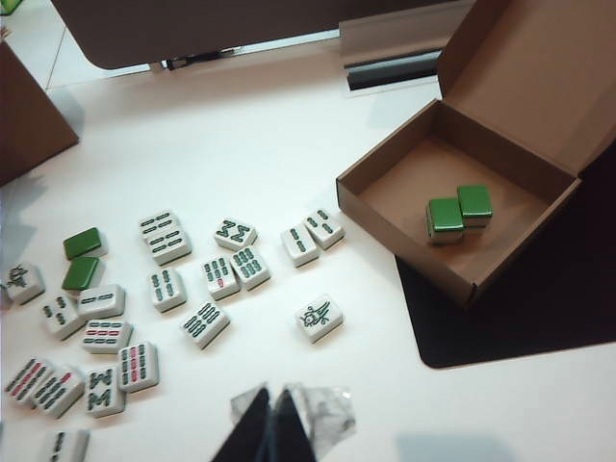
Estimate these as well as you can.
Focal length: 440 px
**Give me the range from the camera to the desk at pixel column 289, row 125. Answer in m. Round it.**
approx. 0.67 m

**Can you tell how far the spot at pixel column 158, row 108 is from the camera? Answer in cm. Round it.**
approx. 72 cm

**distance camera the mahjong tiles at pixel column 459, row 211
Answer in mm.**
approx. 494 mm

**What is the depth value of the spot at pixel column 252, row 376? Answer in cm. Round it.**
approx. 46 cm

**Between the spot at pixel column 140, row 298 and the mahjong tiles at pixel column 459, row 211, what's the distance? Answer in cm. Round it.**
approx. 39 cm

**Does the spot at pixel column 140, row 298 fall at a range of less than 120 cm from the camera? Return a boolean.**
true

